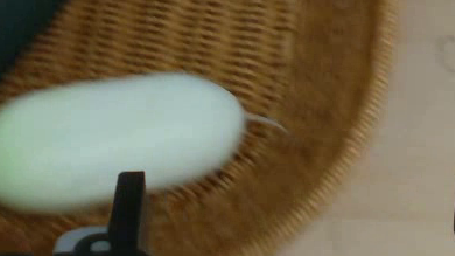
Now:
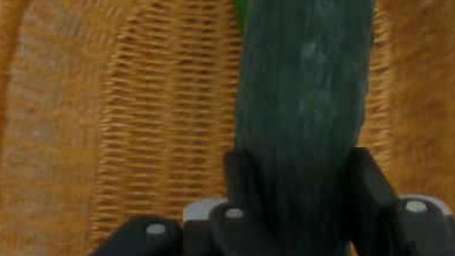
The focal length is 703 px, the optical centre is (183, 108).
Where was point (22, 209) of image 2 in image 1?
out of view
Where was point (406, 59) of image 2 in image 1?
out of view
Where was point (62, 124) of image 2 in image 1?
out of view
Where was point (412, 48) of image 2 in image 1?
out of view
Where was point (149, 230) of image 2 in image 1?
on the gripper
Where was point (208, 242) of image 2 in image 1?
on the gripper
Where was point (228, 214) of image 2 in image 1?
on the gripper
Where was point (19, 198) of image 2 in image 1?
out of view
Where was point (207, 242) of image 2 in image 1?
on the gripper
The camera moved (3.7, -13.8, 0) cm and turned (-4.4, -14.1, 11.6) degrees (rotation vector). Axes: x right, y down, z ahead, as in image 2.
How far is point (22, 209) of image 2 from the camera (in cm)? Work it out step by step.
Same point in image 1: out of view, so can't triangulate
Depth by eye ≈ 41.5 cm
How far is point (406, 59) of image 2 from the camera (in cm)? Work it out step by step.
Same point in image 1: out of view, so can't triangulate
Depth by eye ≈ 37.7 cm
